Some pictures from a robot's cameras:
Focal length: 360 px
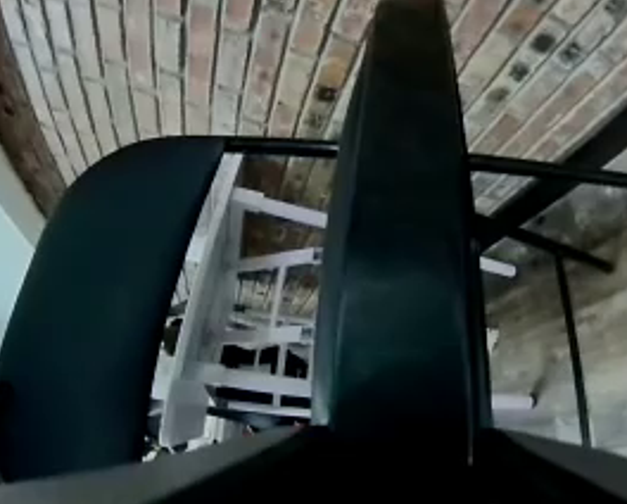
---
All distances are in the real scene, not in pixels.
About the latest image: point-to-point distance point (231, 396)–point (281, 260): 737 millimetres
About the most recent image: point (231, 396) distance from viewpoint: 1253 millimetres
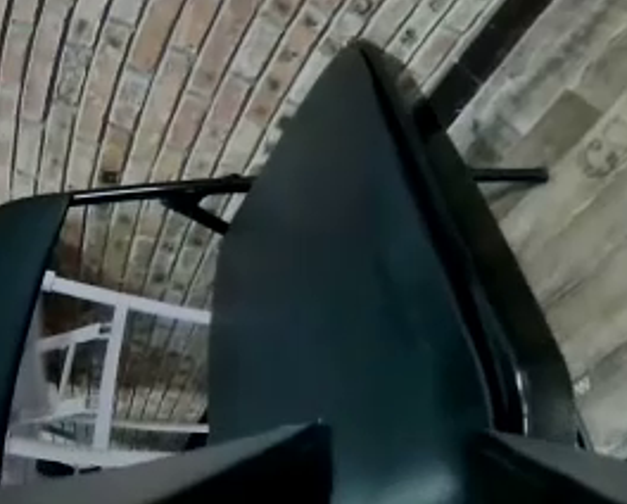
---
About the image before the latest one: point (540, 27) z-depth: 427 millimetres
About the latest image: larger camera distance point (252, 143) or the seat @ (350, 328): point (252, 143)
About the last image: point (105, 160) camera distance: 706 millimetres
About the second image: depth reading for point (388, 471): 127 millimetres
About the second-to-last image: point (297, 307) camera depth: 1636 millimetres
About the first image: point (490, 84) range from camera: 542 millimetres
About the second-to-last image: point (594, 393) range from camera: 524 millimetres
